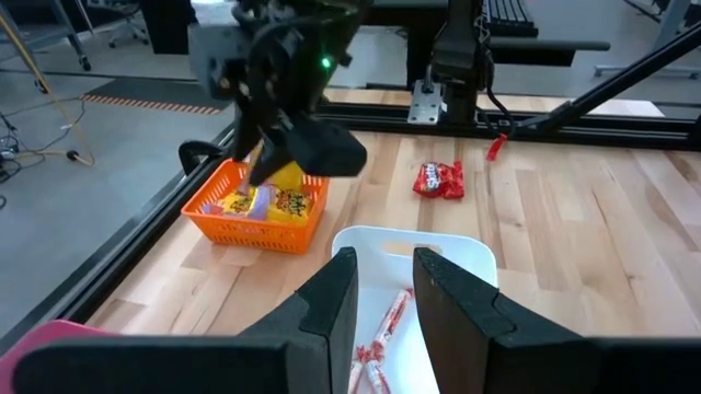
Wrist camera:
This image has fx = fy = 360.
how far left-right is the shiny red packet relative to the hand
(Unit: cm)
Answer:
right: 10.4 cm
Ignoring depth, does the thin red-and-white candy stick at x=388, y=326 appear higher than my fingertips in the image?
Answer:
no
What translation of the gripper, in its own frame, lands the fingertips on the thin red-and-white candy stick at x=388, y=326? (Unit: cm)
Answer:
right: 2.1 cm / down: 16.2 cm / forward: 16.6 cm
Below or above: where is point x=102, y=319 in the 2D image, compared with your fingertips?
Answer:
below
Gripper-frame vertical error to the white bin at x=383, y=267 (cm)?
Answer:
down: 12.5 cm
